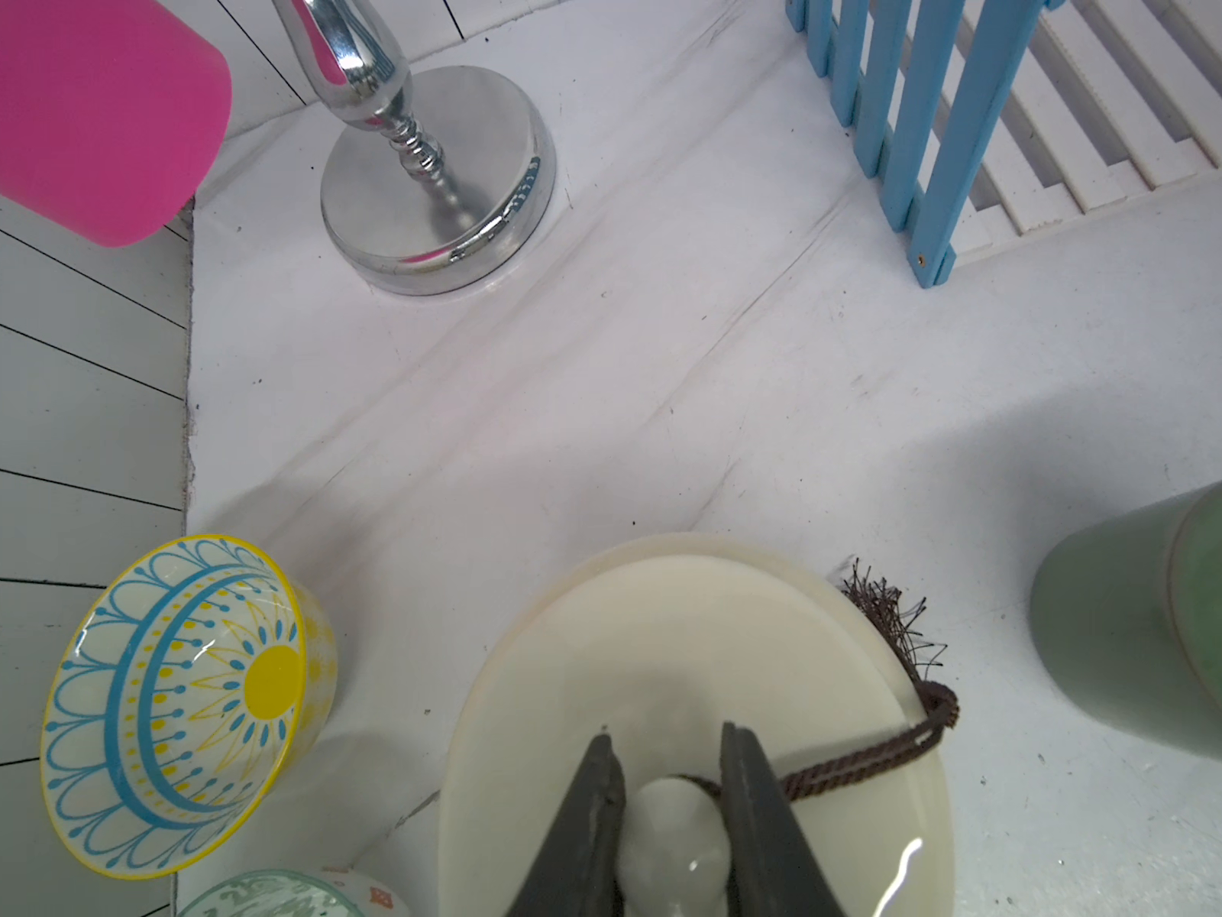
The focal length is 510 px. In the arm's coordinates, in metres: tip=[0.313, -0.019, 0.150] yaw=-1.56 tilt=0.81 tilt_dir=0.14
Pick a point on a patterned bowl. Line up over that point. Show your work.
Patterned bowl: pixel (197, 673)
Spot straight below the gripper: (670, 736)
Error right in the image ≈ -0.247 m
Error up in the image ≈ 0.008 m
Image right, in the arm's axes = (cos(yaw), sin(yaw)) = (cos(-1.56), sin(-1.56)) = (0.011, -1.000)
Image up, in the arm's axes = (-sin(yaw), cos(yaw)) = (1.000, 0.011)
Move = error right × image right + error up × image up = -0.247 × (0.011, -1.000) + 0.008 × (1.000, 0.011) = (0.005, 0.247) m
Target = tip + move = (0.313, -0.019) + (0.005, 0.247) = (0.318, 0.228) m
Length of the move = √(0.005² + 0.247²) = 0.247 m
Already lined up (within 0.02 m)? 0.247 ≥ 0.02, so no
